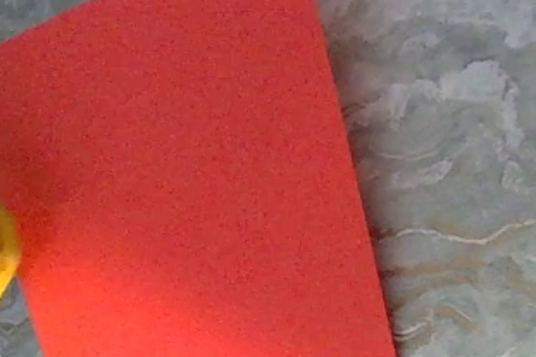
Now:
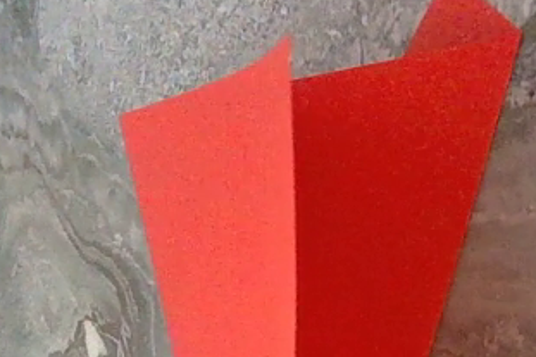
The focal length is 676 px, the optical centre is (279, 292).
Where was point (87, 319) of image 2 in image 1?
hidden
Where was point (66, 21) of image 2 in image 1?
out of view
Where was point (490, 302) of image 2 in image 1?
out of view
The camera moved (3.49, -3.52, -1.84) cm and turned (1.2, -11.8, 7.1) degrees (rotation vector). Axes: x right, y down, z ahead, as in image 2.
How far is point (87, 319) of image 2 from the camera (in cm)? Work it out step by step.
Match in image 1: hidden, so can't triangulate
Depth by eye ≈ 26.5 cm
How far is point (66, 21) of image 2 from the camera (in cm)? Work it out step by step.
Match in image 1: out of view, so can't triangulate
Depth by eye ≈ 22.9 cm
